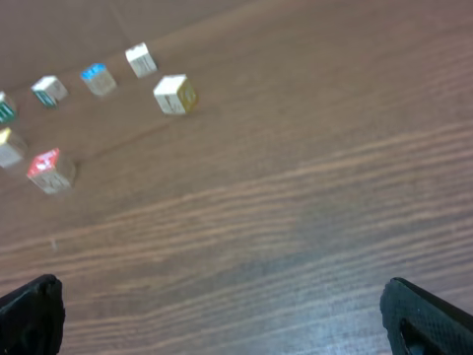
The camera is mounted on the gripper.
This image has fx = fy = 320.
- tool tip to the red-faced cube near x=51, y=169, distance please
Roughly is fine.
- The gap from the gripper tips to the red-faced cube near x=51, y=169 is around 27cm.
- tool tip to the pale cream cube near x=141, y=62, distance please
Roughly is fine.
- The gap from the gripper tips to the pale cream cube near x=141, y=62 is around 40cm.
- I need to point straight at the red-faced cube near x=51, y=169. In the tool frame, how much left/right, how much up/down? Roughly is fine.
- The in-plane displacement from the gripper axis to the red-faced cube near x=51, y=169 amounts to 17cm left and 5cm down.
